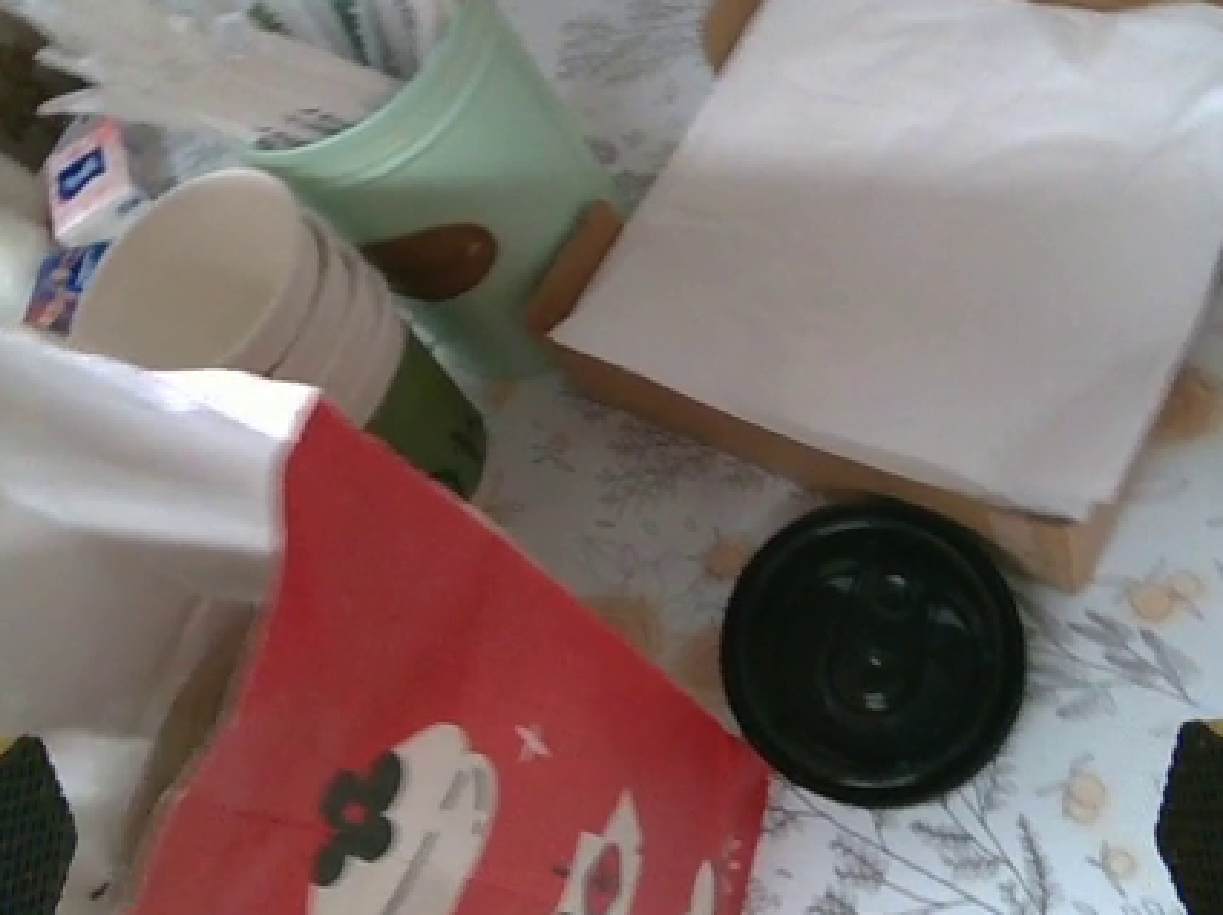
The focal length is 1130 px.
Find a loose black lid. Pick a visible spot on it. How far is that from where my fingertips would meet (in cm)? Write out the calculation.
Where the fingertips would meet: at (618, 781), depth ≈ 9.3 cm
Loose black lid: at (873, 648), depth ≈ 34.6 cm
Ahead = object depth - fingertip depth = 34.6 - 9.3 = 25.3 cm
Right of the fingertips ≈ 8.2 cm
Down from the fingertips ≈ 5.6 cm
Total distance = √(ahead² + right² + down²) = √(25.3² + 8.2² + 5.6²) = 27.2 cm
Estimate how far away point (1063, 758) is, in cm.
33.0
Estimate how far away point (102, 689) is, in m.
0.38
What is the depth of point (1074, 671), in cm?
34.0
